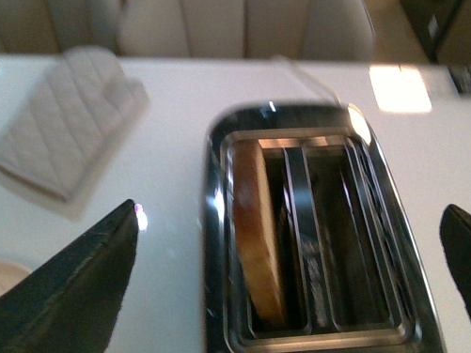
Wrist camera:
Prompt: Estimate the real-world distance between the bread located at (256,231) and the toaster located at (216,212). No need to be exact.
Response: 6 centimeters.

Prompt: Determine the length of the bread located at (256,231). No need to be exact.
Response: 14 centimeters.

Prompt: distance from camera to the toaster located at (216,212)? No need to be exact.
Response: 28 centimeters.

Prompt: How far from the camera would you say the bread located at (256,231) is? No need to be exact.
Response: 23 centimeters.

